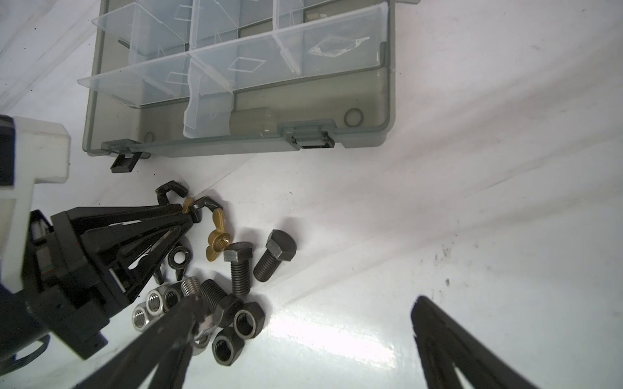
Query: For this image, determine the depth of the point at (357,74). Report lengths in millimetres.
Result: approx. 181 millimeters
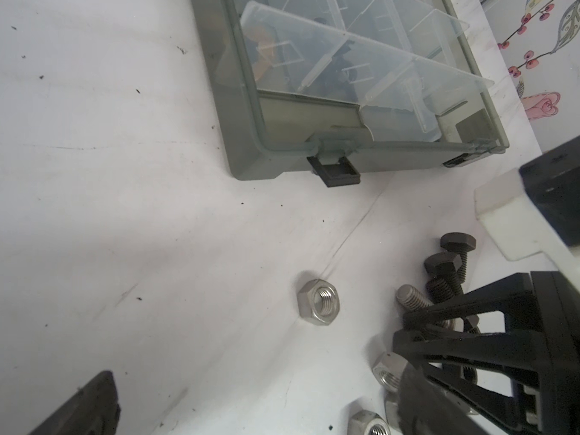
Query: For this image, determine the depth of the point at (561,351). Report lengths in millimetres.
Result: approx. 146 millimeters
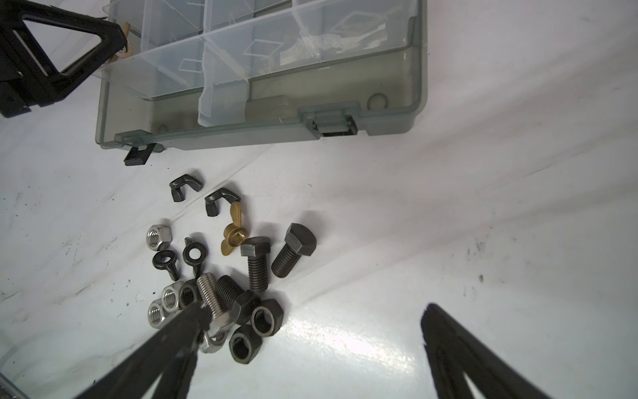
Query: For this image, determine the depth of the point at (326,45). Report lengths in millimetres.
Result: approx. 170 millimeters
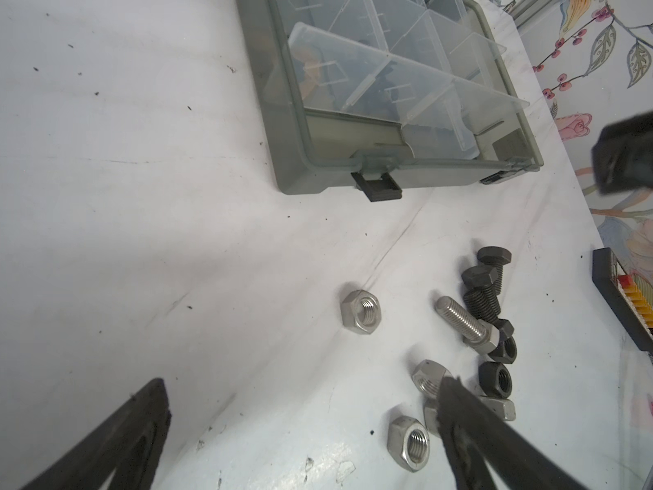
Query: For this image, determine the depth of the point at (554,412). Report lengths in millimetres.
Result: approx. 294 millimeters
